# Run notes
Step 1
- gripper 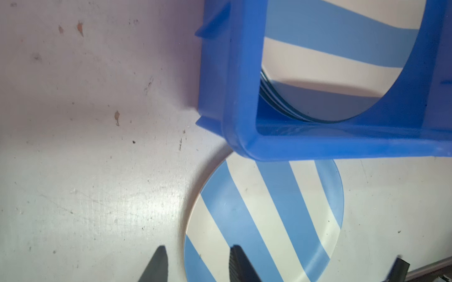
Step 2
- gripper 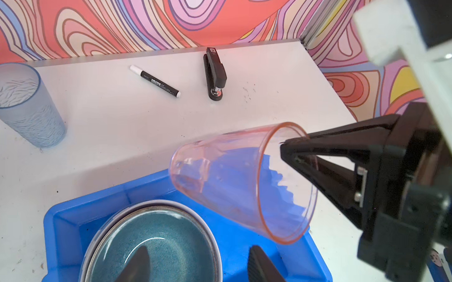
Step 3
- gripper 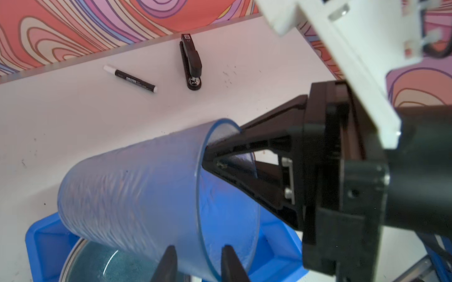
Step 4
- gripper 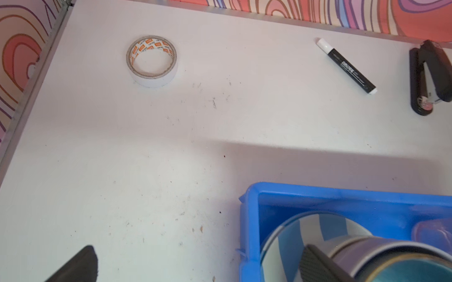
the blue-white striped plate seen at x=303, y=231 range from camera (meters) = 0.287
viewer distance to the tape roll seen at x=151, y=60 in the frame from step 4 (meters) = 0.388
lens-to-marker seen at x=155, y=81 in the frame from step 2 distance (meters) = 0.508
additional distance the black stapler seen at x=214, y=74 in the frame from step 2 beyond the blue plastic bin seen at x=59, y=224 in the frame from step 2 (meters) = 0.253
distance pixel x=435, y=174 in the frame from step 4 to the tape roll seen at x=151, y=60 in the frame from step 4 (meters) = 0.540
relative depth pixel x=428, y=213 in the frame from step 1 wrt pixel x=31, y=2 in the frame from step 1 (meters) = 0.268
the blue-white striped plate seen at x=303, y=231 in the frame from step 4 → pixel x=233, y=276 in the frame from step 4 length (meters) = 0.113
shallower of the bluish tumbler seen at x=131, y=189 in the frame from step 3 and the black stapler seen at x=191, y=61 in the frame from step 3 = bluish tumbler
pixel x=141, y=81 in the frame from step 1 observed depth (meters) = 0.161
